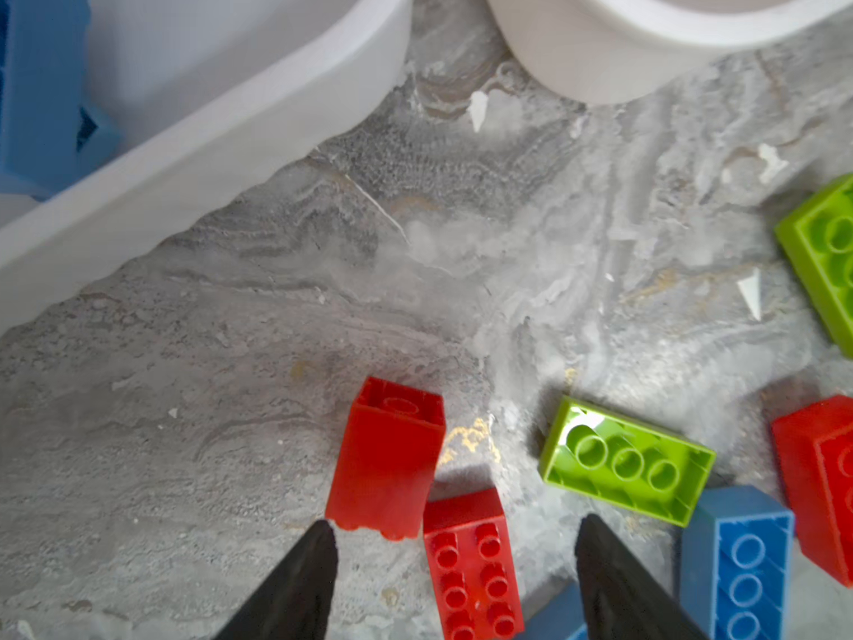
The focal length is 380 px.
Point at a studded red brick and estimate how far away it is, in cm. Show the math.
Pixel: (472, 571)
Opposite edges: (431, 578), (512, 561)
Size in pixels = √((512 − 431)² + (578 − 561)²) = 83 px
Real size ≈ 3.1 cm
Distance from the camera = focal length × real size ÷ size in pixels = 380 × 3.1 ÷ 83 = 14.2 cm
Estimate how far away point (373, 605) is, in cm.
16.1
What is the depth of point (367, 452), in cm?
12.1
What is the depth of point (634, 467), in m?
0.150
